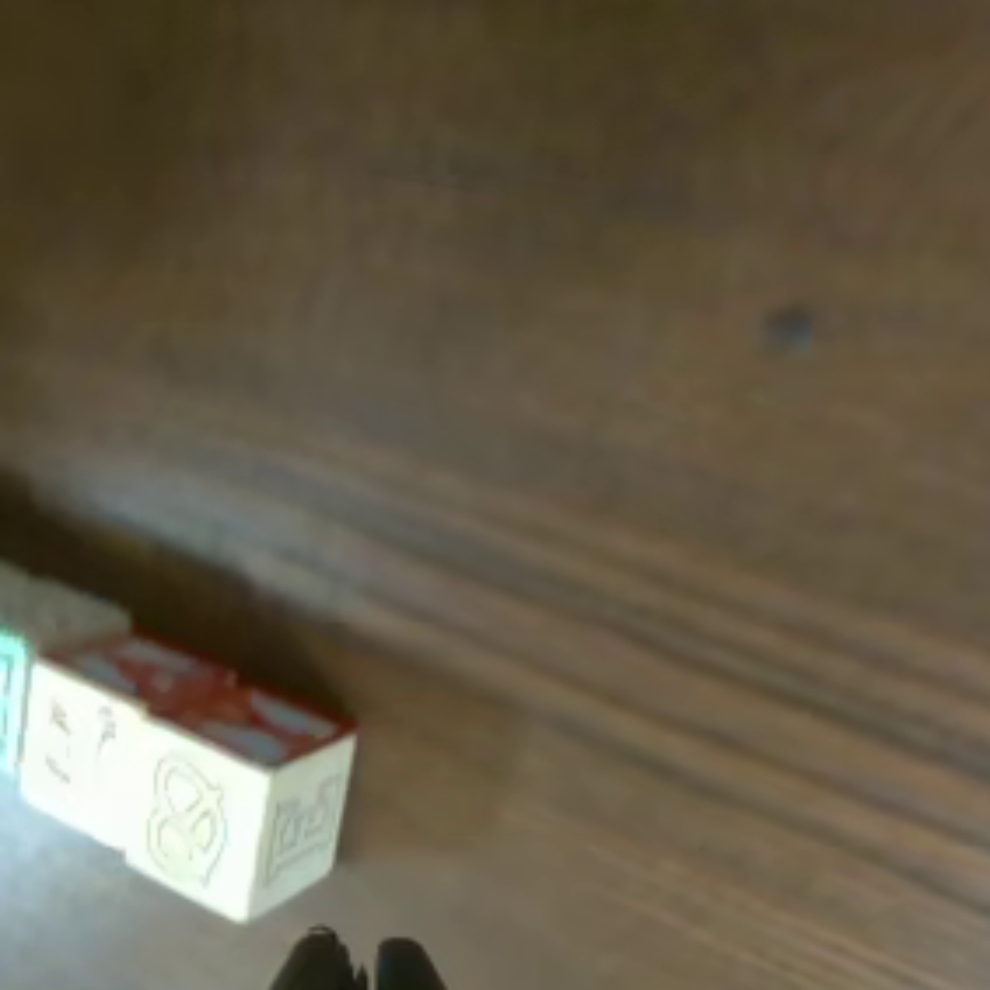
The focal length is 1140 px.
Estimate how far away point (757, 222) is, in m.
0.170
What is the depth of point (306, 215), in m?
0.211
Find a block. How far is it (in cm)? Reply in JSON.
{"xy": [236, 767], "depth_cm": 19.8}
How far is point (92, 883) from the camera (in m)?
0.267
